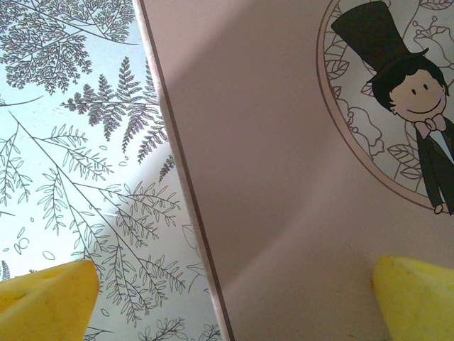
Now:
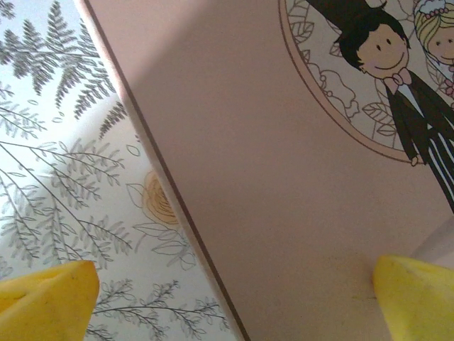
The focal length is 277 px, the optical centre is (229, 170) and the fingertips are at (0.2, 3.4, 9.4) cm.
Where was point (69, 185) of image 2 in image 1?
[131, 225]
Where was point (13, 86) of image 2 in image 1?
[87, 133]
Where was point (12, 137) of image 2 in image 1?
[85, 179]
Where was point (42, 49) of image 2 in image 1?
[112, 99]
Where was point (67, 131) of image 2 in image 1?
[131, 173]
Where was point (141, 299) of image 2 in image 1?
[192, 339]
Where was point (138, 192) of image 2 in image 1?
[192, 233]
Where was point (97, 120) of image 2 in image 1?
[157, 164]
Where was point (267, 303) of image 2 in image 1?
out of view
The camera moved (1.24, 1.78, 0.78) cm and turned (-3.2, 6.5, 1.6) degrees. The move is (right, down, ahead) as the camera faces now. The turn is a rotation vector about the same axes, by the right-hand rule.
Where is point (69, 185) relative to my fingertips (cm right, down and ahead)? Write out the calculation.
In image 1: (131, 225)
Lens distortion: small
With the camera's turn undone = (131, 225) rotated by (3.2, -6.5, -1.6) degrees = (97, 215)
Parallax in y = 215 - 185 = 30 px
Pixels from centre = 215 - 170 = 45 px
Depth = (focal length · move down - pixels from centre · move ahead) / parallax = (277 · 1.78 - 45 · 0.78) / 30 = (493.06 - 35.1) / 30 = 457.96 / 30 = 15.3 cm
Right of the camera = (x - centre x) · depth / focal length = (69 - 229) · 15.3 / 277 = -8.8 cm
Down from the camera = (y - centre y) · depth / focal length = (185 - 170) · 15.3 / 277 = 0.8 cm
From the fingertips = (right, down, depth) - fingertips = (-8.8, 0.8, 15.3) - (0.2, 3.4, 9.4) = (-9.0, -2.6, 5.9) cm
Is that point where the fingertips would close? no
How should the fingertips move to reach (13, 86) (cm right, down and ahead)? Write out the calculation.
In image 1: (87, 133)
Lens distortion: small
With the camera's turn undone = (87, 133) rotated by (3.2, -6.5, -1.6) degrees = (42, 119)
Parallax in y = 119 - 86 = 33 px
Pixels from centre = 119 - 170 = -51 px
Depth = (focal length · move down - pixels from centre · move ahead) / parallax = (277 · 1.78 - (-51) · 0.78) / 33 = (493.06 - (-39.78)) / 33 = 532.84 / 33 = 16.1 cm
Right of the camera ≈ -12.7 cm
Down from the camera ≈ -5.0 cm
From the fingertips = (right, down, depth) - fingertips = (-12.7, -5.0, 16.1) - (0.2, 3.4, 9.4) = (-12.9, -8.4, 6.7) cm
Is that point where the fingertips would close? no
